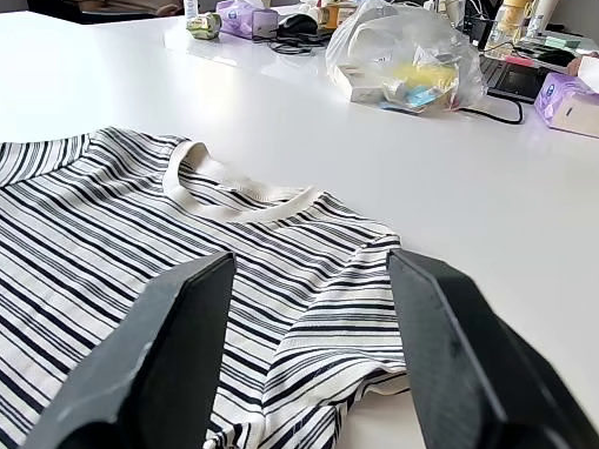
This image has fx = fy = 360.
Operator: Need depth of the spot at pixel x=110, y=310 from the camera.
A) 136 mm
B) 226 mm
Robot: B)
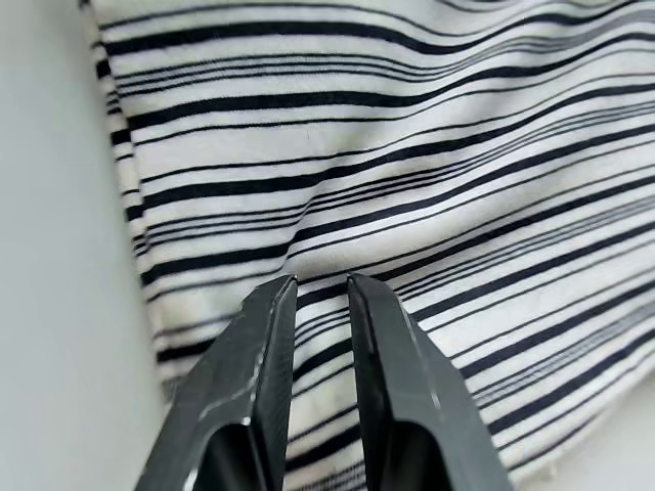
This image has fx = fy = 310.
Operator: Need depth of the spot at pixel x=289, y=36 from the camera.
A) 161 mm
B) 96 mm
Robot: B)
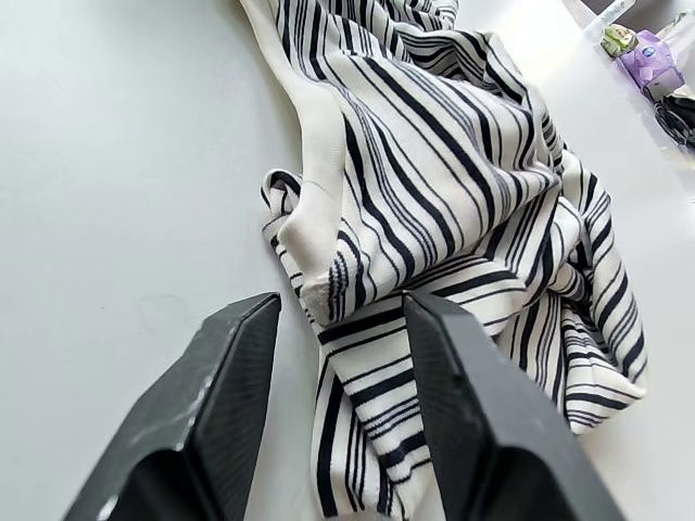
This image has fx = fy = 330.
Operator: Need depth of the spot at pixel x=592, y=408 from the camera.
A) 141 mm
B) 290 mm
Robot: A)
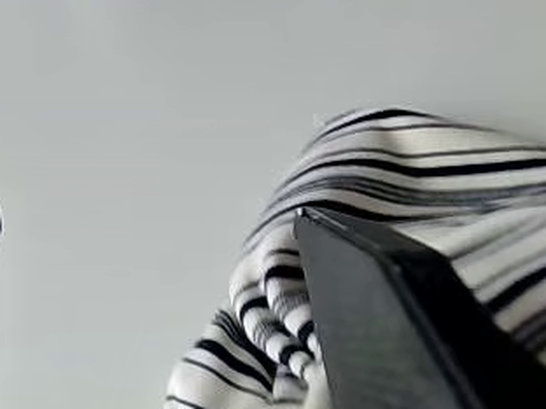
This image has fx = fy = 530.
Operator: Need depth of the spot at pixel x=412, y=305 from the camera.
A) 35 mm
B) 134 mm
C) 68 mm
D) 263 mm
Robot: C)
